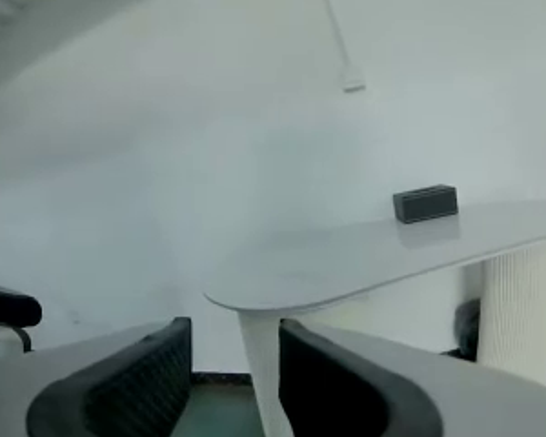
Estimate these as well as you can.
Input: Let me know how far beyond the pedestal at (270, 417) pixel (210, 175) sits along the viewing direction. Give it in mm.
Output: From the viewpoint, pixel (210, 175) is farther than the pedestal at (270, 417) by approximately 323 millimetres.
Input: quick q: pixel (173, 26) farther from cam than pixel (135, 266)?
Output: no
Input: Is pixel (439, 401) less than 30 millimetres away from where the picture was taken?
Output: no
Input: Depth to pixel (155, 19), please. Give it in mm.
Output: The distance from the camera to pixel (155, 19) comes out to 1041 millimetres.
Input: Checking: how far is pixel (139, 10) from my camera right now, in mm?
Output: Looking through the camera, pixel (139, 10) is about 1039 millimetres away.
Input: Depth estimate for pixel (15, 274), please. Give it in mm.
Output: Measured from the camera, pixel (15, 274) is 1397 millimetres away.
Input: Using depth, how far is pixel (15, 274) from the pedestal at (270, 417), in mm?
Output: The actual distance between pixel (15, 274) and the pedestal at (270, 417) is close to 1844 millimetres.
